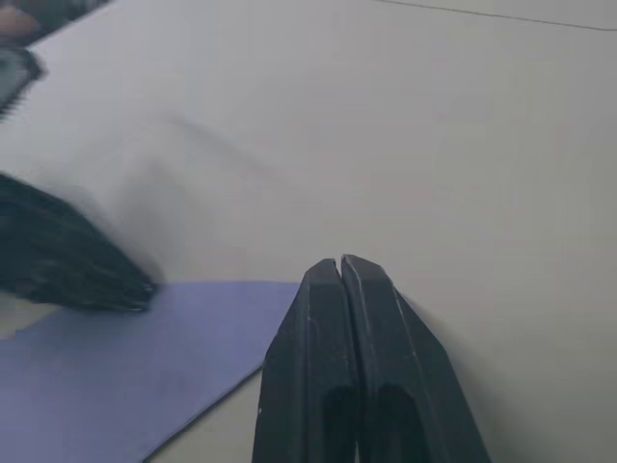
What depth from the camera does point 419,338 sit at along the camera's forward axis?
0.212 feet

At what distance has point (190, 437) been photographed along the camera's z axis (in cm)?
10.8

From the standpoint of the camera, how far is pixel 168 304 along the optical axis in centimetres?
14.1

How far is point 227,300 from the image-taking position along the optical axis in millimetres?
133

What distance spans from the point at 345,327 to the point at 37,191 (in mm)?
133

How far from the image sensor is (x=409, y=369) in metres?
0.059

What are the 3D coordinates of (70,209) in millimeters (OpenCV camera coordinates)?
(-87, -7, 137)

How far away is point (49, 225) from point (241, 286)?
0.229ft

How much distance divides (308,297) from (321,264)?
0.018 m

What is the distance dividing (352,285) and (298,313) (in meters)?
0.013

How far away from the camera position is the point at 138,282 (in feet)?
0.448

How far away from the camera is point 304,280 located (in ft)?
0.260

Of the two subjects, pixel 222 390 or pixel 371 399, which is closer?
pixel 371 399

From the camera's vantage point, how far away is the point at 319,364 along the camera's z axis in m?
0.059

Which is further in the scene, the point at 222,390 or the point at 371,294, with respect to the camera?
the point at 222,390

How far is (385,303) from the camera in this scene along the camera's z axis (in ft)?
0.228

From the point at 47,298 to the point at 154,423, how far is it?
2.22 inches

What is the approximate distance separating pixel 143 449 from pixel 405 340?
3.51 inches

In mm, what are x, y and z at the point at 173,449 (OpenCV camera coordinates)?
(-39, 63, 107)

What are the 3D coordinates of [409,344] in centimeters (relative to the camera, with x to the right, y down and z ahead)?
(1.7, 1.9, 6.3)
